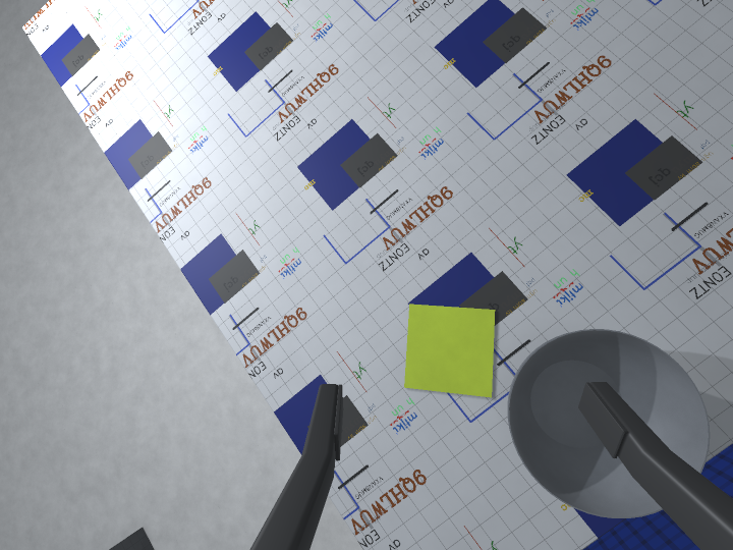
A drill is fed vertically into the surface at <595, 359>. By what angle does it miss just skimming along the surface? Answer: about 38 deg
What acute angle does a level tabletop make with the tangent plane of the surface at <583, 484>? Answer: about 64 deg
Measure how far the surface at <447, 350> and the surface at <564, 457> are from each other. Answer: about 16.9 cm
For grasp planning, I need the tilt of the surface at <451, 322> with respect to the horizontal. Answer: about 0 deg
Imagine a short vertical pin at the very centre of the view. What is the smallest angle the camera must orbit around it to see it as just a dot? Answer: about 14 deg
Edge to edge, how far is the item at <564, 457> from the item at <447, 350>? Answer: about 3.5 cm
